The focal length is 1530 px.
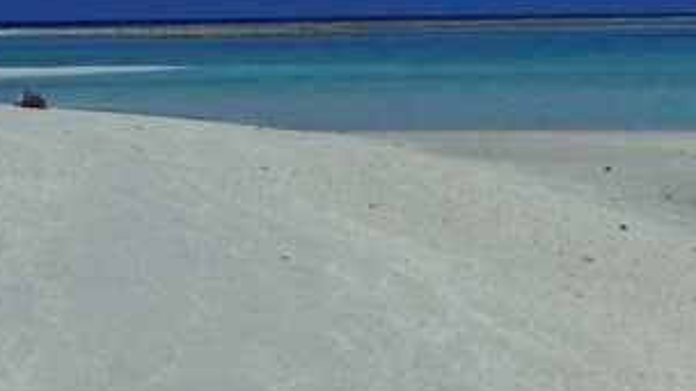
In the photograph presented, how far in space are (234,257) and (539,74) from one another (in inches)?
1347

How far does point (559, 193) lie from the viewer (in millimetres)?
14141

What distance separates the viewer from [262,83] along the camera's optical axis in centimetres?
3744

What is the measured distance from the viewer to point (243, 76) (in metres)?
41.1

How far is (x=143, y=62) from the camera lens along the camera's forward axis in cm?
5075

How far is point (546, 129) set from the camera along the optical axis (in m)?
23.1

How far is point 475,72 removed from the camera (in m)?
43.7

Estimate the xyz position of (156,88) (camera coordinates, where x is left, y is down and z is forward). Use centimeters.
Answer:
(429, -242, 3476)

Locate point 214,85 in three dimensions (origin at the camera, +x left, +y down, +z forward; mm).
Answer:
(3132, -2576, 36160)

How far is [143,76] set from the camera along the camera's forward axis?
133 feet

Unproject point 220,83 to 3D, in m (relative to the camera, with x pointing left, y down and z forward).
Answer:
(3.07, -2.72, 37.38)

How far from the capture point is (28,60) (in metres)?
53.8

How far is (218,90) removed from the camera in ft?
112
